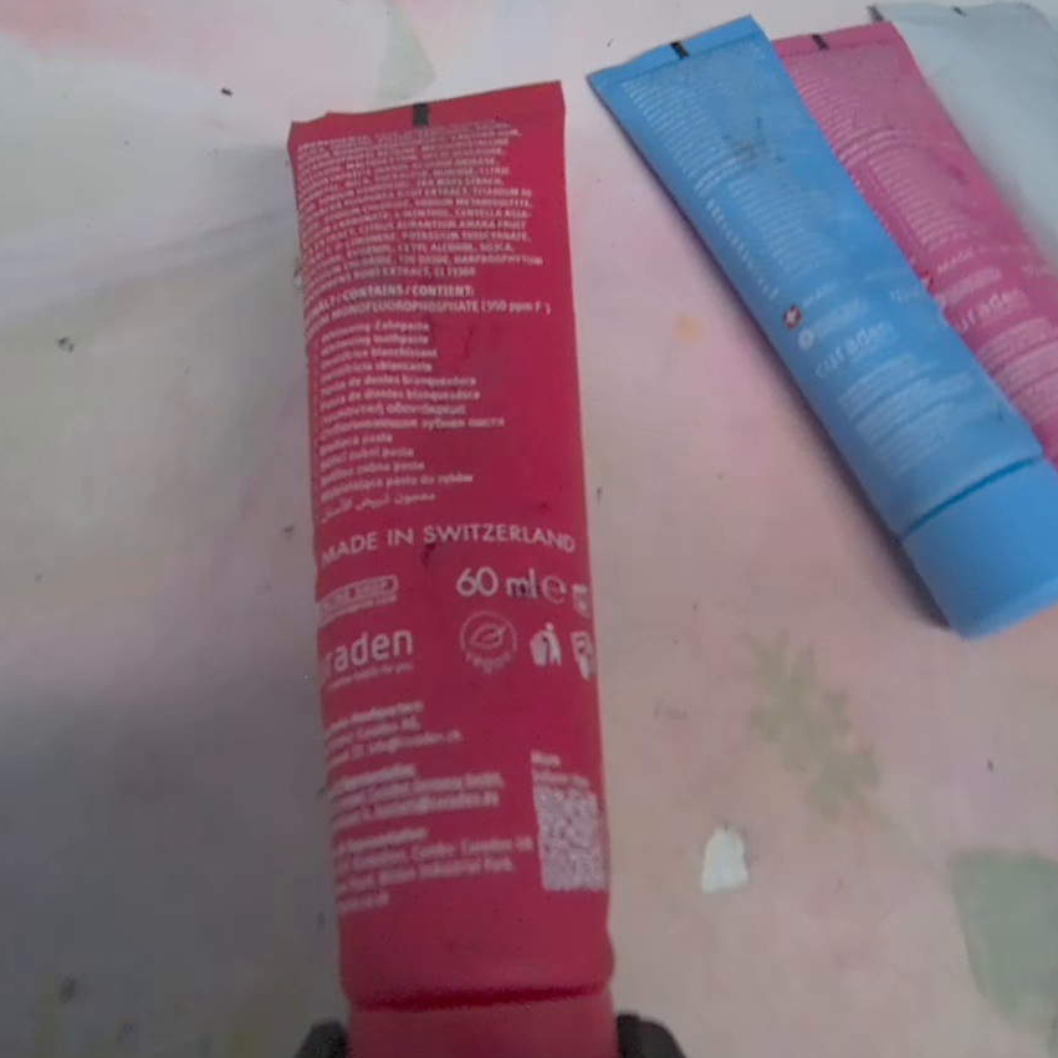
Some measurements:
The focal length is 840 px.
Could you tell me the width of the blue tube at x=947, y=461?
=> 0.031 m
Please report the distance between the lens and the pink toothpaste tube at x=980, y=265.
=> 0.177 m
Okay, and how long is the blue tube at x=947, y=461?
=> 0.145 m
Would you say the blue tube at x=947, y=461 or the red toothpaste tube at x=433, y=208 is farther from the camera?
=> the blue tube
